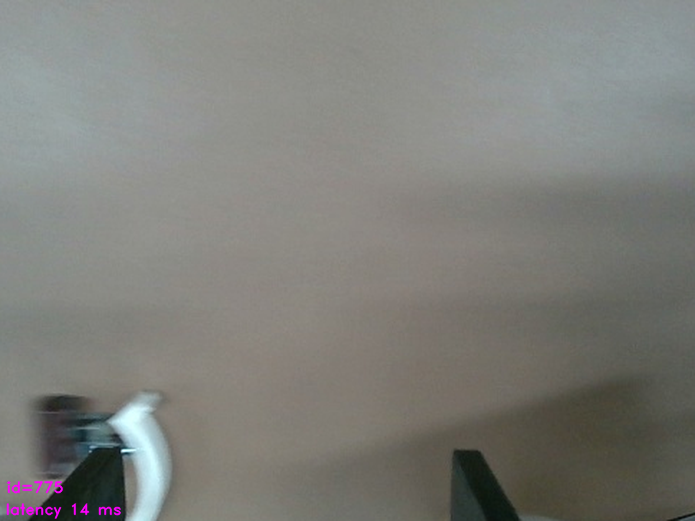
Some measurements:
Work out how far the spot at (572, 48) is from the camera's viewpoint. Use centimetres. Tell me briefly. It's about 40.5 centimetres away.
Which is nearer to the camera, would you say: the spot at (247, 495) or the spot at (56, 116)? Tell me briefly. The spot at (56, 116) is closest.
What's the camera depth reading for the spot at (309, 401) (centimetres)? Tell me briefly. The spot at (309, 401) sits about 45.0 centimetres away.
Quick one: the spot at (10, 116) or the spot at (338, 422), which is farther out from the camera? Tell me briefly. I think the spot at (338, 422).
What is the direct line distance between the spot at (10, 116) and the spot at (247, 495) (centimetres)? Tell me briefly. Estimated: 35.1 centimetres.
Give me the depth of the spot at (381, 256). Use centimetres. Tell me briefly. I'd say 42.8 centimetres.
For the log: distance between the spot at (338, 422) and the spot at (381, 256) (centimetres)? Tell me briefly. I'd say 14.3 centimetres.
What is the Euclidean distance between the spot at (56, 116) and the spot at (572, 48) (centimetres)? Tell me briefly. Approximately 37.3 centimetres.
